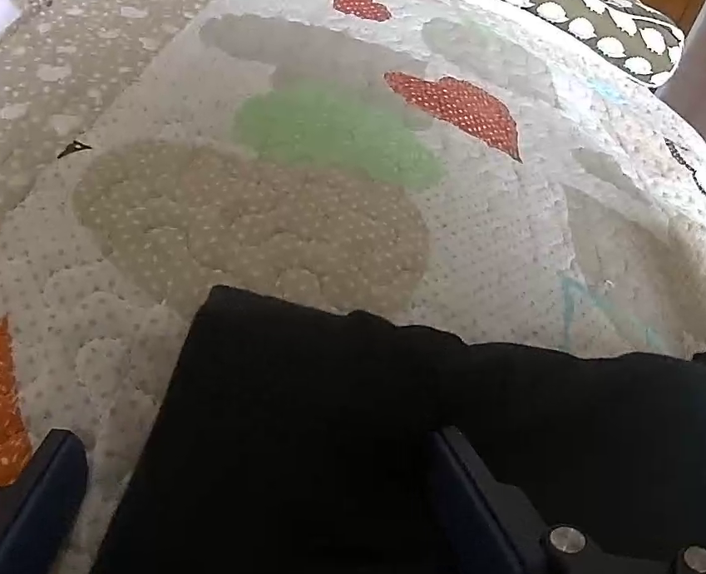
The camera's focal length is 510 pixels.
In this image, which is closer: pixel (281, 442) or pixel (208, 98)? Answer in a sentence.

Checking pixel (281, 442) against pixel (208, 98), the one with less depth is pixel (281, 442).

camera to pixel (109, 56) distance pls
A rough figure will do. Answer in a sentence.

The distance from the camera to pixel (109, 56) is 9in.

Give me the range from the camera to pixel (678, 265). A rough figure will do. Answer in a sentence.

In camera coordinates, pixel (678, 265) has a depth of 11in.

